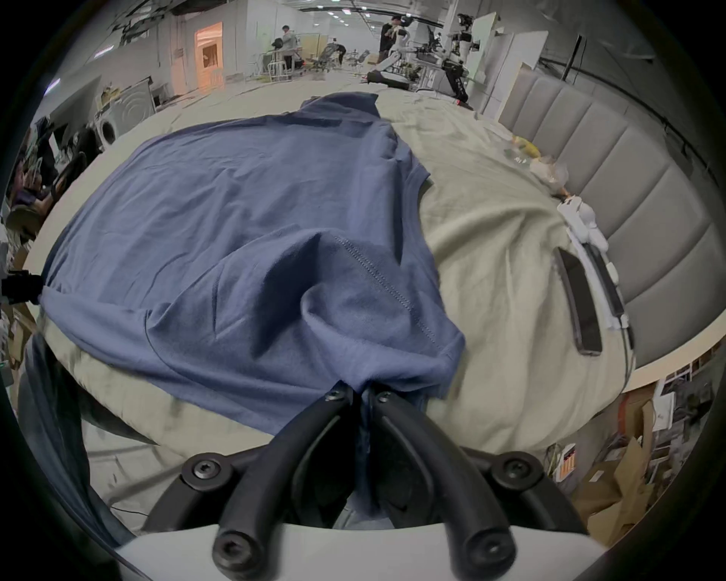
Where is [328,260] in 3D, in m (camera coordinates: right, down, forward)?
(-0.023, -0.020, 0.141)

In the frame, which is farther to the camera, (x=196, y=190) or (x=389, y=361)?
(x=196, y=190)

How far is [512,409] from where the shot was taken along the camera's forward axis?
126 millimetres

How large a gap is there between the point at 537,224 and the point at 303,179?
344 millimetres

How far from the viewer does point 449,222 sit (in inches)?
8.37

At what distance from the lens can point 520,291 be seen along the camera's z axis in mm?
184

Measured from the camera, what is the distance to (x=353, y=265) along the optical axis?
13.9cm

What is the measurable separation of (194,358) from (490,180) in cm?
44.4

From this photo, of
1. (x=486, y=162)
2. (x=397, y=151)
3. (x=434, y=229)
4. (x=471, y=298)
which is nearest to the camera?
(x=471, y=298)

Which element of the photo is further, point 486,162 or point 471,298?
point 486,162

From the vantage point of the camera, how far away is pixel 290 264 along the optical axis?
133 millimetres

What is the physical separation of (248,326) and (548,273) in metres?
0.324

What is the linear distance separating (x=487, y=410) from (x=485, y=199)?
0.266 meters

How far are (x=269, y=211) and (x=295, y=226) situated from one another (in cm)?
3.8

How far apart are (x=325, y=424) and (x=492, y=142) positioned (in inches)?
26.68

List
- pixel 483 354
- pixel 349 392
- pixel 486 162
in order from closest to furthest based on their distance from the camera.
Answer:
pixel 349 392, pixel 483 354, pixel 486 162

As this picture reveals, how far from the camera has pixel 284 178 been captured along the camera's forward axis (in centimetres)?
21.0

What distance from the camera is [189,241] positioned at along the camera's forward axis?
0.157 metres

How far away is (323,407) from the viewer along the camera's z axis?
0.078m

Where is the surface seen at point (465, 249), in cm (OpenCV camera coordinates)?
(10.2, -4.1, 19.7)

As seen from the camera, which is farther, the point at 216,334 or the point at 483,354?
the point at 483,354

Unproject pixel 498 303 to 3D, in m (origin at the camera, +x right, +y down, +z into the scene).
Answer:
(0.125, 0.012, 0.172)

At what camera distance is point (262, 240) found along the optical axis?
15.8 cm
